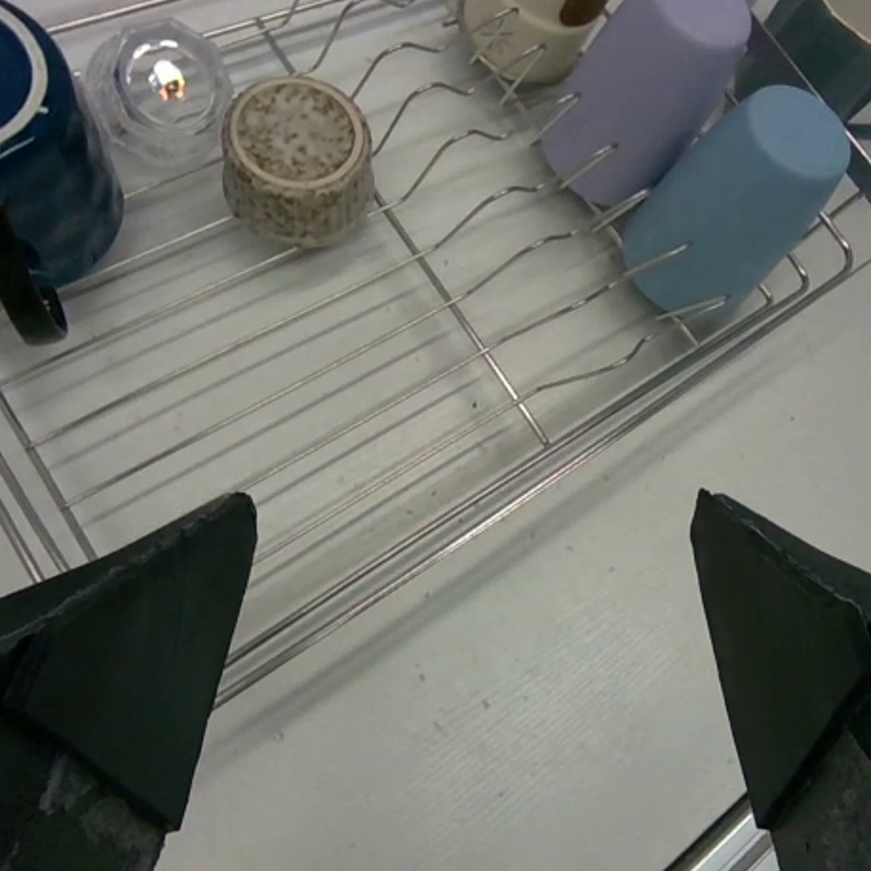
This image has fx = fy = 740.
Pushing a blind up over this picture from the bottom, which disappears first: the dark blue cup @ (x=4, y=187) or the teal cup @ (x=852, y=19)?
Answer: the dark blue cup
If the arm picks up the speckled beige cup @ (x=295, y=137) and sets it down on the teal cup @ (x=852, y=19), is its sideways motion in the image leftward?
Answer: no
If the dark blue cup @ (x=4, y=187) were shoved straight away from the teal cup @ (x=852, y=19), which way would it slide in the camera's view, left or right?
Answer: left
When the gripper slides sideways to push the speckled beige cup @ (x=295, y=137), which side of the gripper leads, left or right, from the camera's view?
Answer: left
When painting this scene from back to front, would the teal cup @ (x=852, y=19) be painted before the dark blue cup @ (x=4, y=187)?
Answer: yes
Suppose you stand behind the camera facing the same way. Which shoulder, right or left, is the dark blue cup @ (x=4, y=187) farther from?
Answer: right
